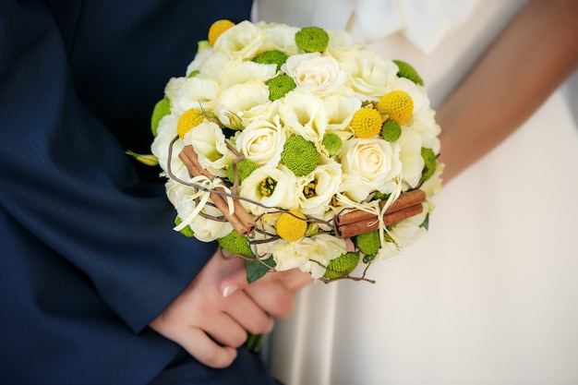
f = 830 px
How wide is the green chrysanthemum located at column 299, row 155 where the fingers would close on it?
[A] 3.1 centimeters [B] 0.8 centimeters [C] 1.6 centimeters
A
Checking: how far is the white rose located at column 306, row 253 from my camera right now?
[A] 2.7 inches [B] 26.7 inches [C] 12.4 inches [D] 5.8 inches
B
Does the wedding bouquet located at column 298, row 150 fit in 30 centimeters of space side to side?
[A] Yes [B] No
A
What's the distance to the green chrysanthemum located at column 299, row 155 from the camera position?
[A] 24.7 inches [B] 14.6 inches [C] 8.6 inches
A
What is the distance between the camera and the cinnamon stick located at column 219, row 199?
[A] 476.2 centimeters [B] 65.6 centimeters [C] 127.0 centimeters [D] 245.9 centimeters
B
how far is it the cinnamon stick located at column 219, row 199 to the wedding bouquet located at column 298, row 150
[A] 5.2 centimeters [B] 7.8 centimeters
B
